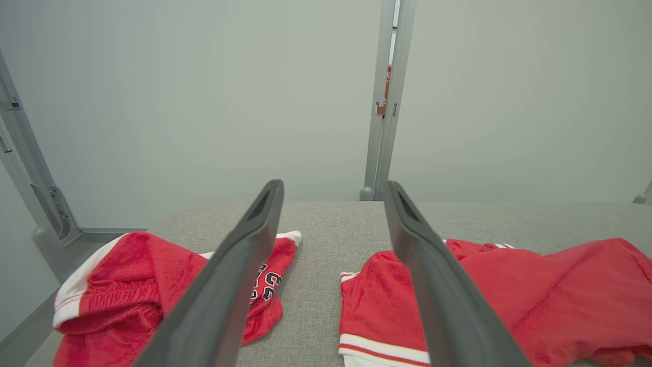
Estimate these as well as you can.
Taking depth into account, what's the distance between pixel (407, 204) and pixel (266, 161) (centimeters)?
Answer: 67.5 cm or so.
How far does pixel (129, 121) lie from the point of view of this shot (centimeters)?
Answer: Close to 67.2 cm.
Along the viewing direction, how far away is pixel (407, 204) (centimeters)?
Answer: It's roughly 9.0 cm from the lens.
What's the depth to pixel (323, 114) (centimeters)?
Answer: That's 67.5 cm.
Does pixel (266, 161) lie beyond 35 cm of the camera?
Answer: Yes
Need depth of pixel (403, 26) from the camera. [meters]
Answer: I'd estimate 0.586 m.
